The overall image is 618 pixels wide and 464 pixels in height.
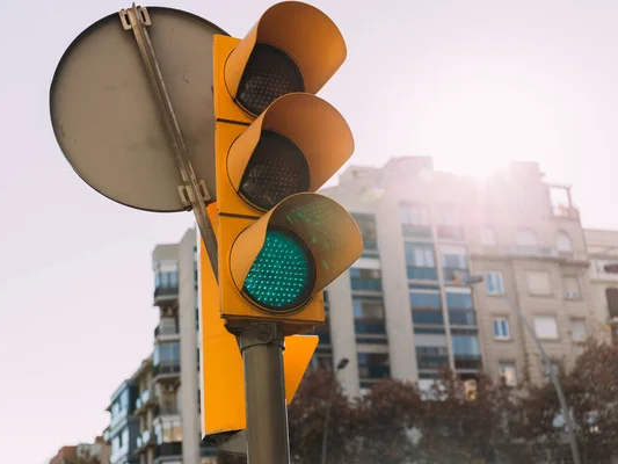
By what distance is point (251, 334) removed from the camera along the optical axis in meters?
2.75

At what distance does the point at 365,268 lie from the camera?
56256 millimetres

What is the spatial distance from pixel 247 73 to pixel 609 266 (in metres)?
65.5

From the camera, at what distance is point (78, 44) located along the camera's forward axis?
337 centimetres

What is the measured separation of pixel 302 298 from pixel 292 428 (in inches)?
1671

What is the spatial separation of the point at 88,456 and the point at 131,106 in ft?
226

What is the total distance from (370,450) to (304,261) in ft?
141

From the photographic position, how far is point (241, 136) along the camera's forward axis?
9.50ft

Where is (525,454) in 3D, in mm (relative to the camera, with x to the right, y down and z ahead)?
(10549, 10804, 46861)

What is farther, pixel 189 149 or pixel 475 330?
pixel 475 330

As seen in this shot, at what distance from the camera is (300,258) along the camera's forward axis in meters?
2.90

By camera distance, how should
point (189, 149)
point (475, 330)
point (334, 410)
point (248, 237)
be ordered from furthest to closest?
point (475, 330), point (334, 410), point (189, 149), point (248, 237)

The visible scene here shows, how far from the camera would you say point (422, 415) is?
45.7 meters

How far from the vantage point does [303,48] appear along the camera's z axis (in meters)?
3.20

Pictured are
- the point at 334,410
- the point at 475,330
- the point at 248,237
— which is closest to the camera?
the point at 248,237

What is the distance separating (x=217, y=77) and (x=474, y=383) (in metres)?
46.6

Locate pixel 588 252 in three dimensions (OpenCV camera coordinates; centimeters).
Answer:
(1858, 135, 6407)

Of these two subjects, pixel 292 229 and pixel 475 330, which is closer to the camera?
pixel 292 229

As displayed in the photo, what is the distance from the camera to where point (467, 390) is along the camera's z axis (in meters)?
48.2

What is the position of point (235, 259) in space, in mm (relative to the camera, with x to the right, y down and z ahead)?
(-208, 78, 2732)

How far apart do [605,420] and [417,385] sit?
9.12 m

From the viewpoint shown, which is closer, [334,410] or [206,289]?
[206,289]

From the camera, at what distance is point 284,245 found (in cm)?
289
